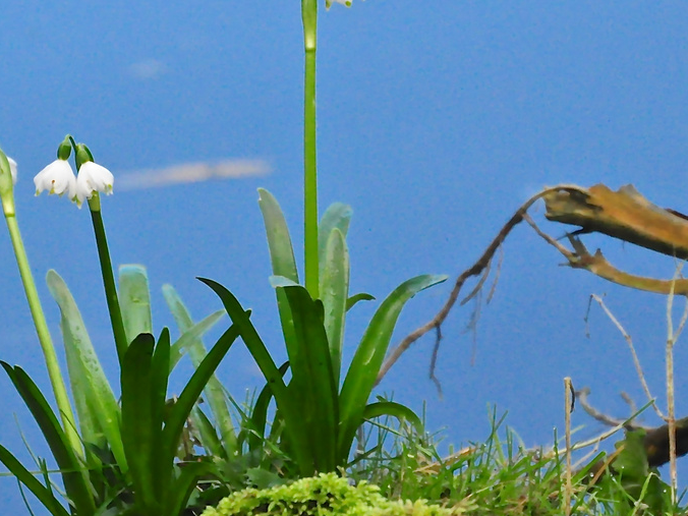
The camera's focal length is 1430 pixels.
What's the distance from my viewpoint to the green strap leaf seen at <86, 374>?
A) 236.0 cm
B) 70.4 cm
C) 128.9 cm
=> B
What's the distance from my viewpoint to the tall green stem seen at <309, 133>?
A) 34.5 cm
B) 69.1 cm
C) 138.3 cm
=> B
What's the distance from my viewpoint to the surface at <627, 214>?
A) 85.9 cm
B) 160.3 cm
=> A
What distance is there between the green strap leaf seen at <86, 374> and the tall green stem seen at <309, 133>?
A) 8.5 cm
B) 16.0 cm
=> B
